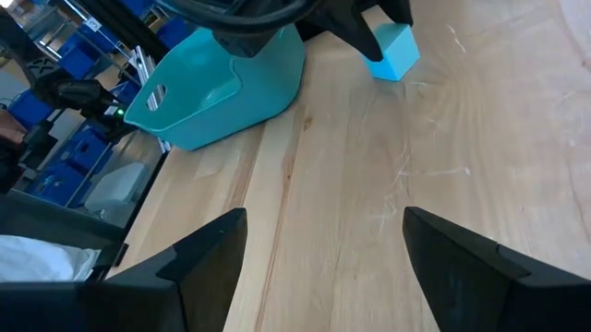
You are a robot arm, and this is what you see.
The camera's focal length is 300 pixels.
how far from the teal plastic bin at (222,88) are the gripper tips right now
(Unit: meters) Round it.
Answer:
0.36 meters.
